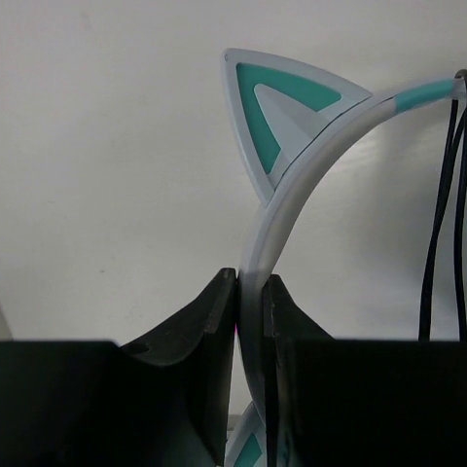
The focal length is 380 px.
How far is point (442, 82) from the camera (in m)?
0.134
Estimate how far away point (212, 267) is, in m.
0.325
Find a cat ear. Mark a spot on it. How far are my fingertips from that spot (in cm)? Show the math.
Where the fingertips would meet: at (249, 279), depth ≈ 14.9 cm
Cat ear: at (283, 99), depth ≈ 12.5 cm
Forward = object depth − fingertip depth = 12.5 − 14.9 = -2.4 cm
Right of the fingertips ≈ 1.2 cm
Down from the fingertips ≈ -6.2 cm
Straight-line distance = √(forward² + right² + down²) = √((-2.4)² + 1.2² + (-6.2)²) = 6.8 cm
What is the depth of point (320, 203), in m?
0.270
